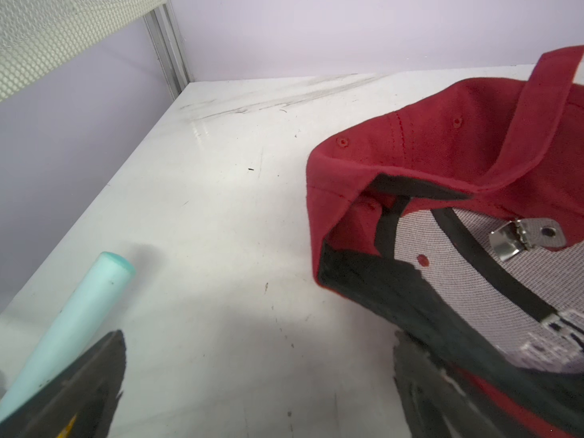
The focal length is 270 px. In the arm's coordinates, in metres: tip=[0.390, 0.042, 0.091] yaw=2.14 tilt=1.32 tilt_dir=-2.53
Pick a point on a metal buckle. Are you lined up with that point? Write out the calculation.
Metal buckle: pixel (525, 234)
Going straight down, the gripper lands at: (282, 402)
Error right in the image ≈ 0.150 m
Error up in the image ≈ 0.066 m
Image right, in the arm's axes = (cos(yaw), sin(yaw)) = (cos(2.14), sin(2.14)) = (-0.539, 0.842)
Image up, in the arm's axes = (-sin(yaw), cos(yaw)) = (-0.842, -0.539)
Move = error right × image right + error up × image up = 0.150 × (-0.539, 0.842) + 0.066 × (-0.842, -0.539) = (-0.136, 0.091) m
Goal = tip + move = (0.390, 0.042) + (-0.136, 0.091) = (0.254, 0.133) m
Length of the move = √((-0.136)² + 0.091²) = 0.164 m
Lined up (within 0.02 m)? 0.164 ≥ 0.02, so no
